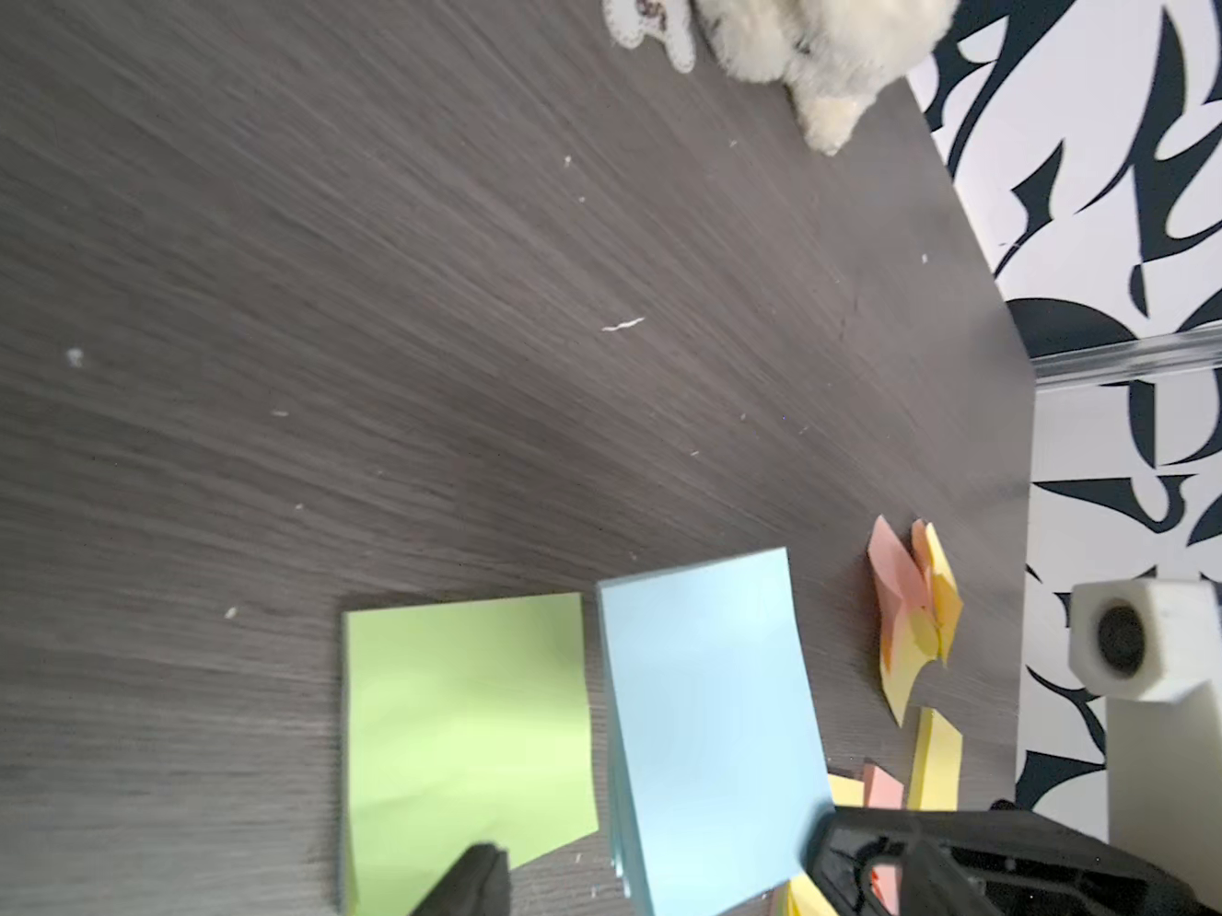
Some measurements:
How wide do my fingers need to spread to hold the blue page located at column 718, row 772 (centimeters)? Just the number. 5.3
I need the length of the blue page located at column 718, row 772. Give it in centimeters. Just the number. 7.6
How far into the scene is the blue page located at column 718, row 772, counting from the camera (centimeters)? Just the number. 14.7
